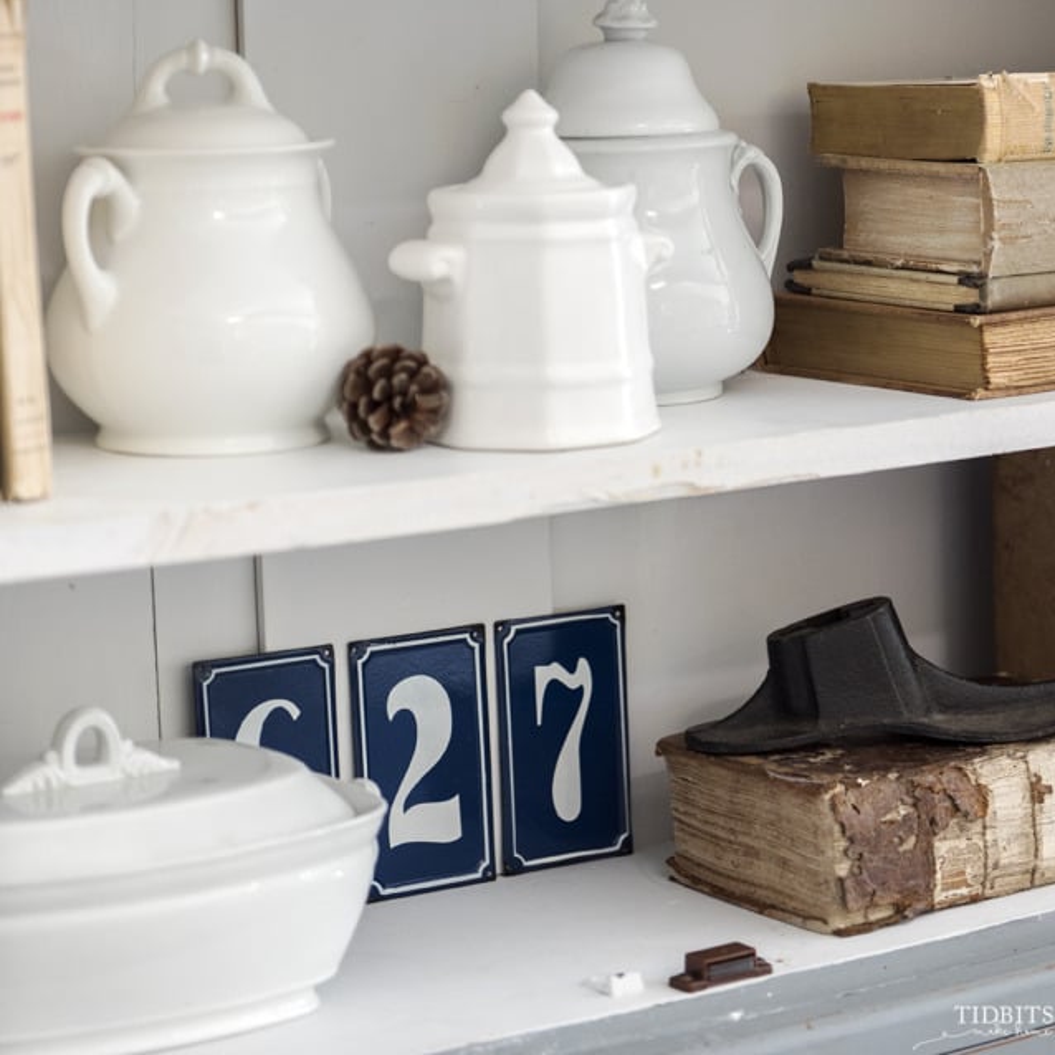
Question: length the white ceramic lid at (x=204, y=118) please
1. 7 centimetres
2. 11 centimetres
Answer: 2

Question: Can you tell how far the black cast iron shoe last is from the camera?
1. 171 centimetres
2. 120 centimetres
3. 84 centimetres
4. 245 centimetres
Answer: 1

